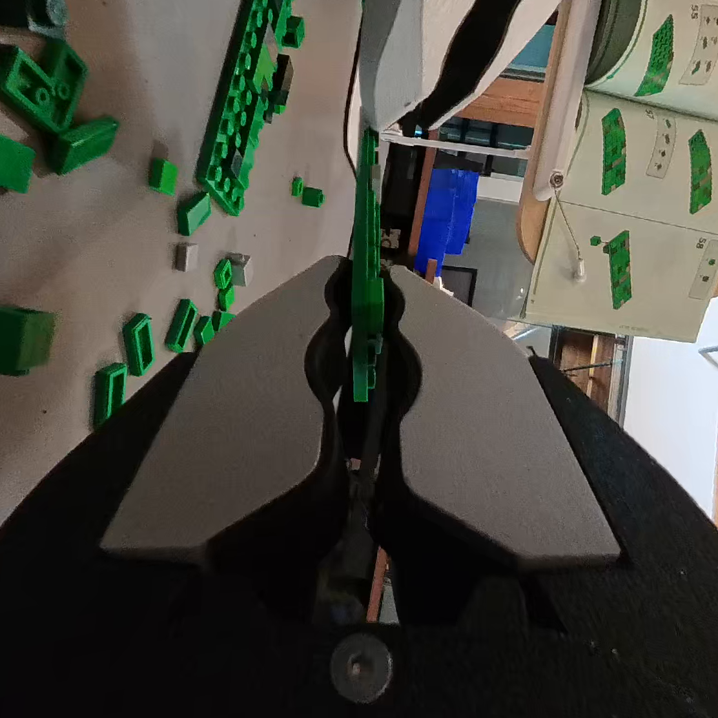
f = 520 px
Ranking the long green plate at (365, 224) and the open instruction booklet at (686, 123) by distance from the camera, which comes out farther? open instruction booklet
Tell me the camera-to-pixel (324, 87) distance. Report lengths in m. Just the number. 0.28
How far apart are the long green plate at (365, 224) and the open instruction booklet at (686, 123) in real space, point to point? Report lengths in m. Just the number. 0.43
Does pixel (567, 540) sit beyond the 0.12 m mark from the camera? no
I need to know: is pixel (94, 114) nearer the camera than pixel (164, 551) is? no
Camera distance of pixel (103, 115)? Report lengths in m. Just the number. 0.11
